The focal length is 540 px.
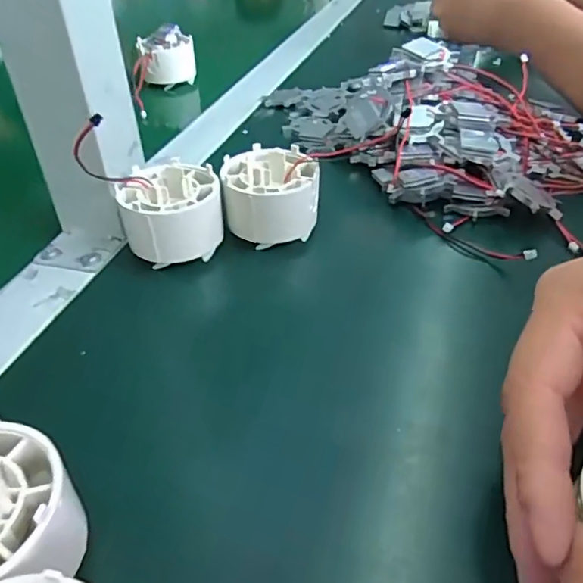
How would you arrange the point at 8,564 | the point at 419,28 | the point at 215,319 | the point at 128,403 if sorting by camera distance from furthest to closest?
the point at 419,28 → the point at 215,319 → the point at 128,403 → the point at 8,564

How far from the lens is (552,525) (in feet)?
0.431

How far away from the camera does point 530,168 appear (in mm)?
330

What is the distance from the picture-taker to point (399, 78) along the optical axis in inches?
14.16

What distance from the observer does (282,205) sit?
275 millimetres

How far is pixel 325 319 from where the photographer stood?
285mm

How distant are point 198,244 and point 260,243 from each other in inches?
1.30

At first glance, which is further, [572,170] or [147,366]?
[572,170]

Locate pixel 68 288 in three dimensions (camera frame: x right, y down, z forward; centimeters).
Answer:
(-11.3, -0.1, 27.2)

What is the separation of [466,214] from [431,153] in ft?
0.149

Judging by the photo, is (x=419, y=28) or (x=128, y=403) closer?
(x=128, y=403)

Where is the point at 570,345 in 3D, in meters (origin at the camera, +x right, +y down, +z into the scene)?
(0.079, 0.015, 0.152)

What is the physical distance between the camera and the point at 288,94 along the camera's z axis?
0.472 metres

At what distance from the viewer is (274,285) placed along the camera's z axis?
0.952ft

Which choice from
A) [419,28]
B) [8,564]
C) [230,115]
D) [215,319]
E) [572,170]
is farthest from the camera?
[419,28]

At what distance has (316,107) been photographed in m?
0.435

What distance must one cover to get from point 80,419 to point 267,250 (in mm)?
125

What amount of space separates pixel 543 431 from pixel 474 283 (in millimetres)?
146

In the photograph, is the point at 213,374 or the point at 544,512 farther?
the point at 213,374

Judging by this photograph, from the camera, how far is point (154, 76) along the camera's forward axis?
0.519 m

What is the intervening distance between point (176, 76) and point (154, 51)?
2.9cm

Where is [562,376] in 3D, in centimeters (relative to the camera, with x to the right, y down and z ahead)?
(7.4, 2.3, 14.7)
